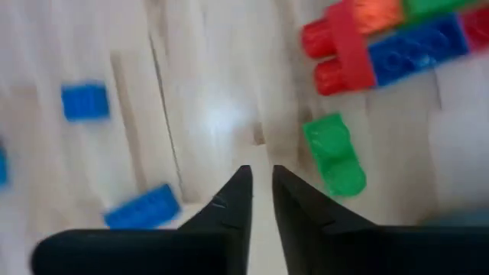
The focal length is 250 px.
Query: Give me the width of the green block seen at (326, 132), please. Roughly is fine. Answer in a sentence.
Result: The green block seen at (326, 132) is approximately 1 inch in width.
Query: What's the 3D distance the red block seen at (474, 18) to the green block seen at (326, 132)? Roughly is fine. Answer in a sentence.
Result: The distance separating the red block seen at (474, 18) and the green block seen at (326, 132) is roughly 5 inches.
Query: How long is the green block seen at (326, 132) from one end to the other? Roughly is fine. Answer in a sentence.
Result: In real life, the green block seen at (326, 132) is about 2 inches long.
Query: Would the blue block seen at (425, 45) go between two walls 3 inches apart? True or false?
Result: true
